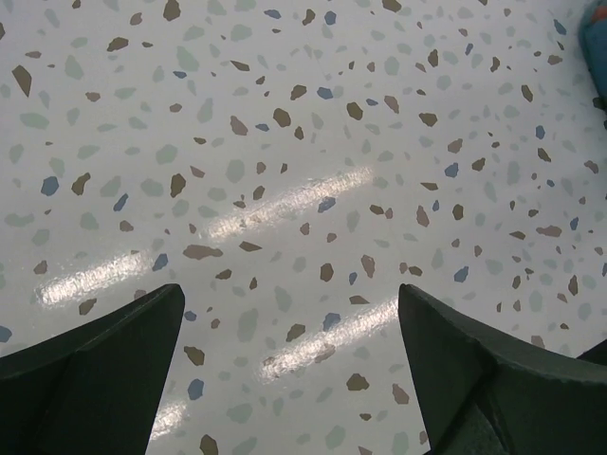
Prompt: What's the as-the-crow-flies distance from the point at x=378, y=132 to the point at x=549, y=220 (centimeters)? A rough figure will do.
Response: Straight line: 20 centimeters.

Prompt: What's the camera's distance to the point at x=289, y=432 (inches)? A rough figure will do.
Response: Roughly 12 inches from the viewpoint.

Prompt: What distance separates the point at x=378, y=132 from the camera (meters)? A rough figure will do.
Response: It's about 0.36 meters away.

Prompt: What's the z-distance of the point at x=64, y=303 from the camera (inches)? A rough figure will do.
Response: The camera is 11 inches from the point at x=64, y=303.

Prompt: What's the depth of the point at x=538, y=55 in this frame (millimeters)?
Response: Roughly 412 millimeters from the viewpoint.

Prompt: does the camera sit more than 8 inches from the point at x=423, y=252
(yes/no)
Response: Yes

